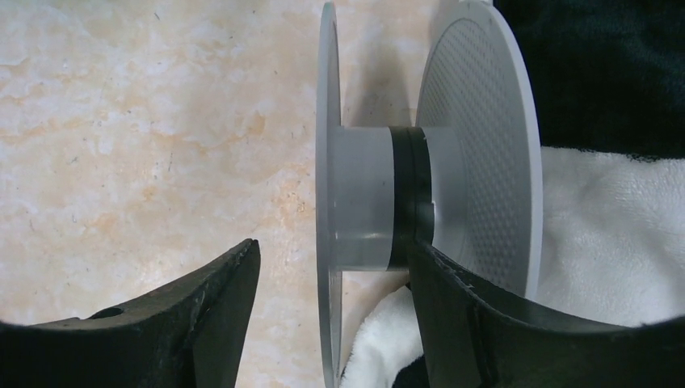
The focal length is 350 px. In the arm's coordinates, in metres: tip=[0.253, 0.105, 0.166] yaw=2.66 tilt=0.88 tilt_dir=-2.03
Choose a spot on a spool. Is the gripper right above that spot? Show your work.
Spool: pixel (434, 182)
Where the gripper would land: (334, 241)
Error right in the image ≈ 0.046 m
Error up in the image ≈ 0.027 m
Image right, in the arm's axes = (cos(yaw), sin(yaw)) = (cos(2.66), sin(2.66)) = (-0.886, 0.463)
Image up, in the arm's axes = (-sin(yaw), cos(yaw)) = (-0.463, -0.886)
Move = error right * image right + error up * image up = 0.046 * (-0.886, 0.463) + 0.027 * (-0.463, -0.886) = (-0.053, -0.003) m
Goal = tip + move = (0.253, 0.105) + (-0.053, -0.003) = (0.200, 0.102) m
Length of the move = sqrt((-0.053)^2 + (-0.003)^2) = 0.053 m
Lined up (within 0.02 m)? 0.053 >= 0.02, so no
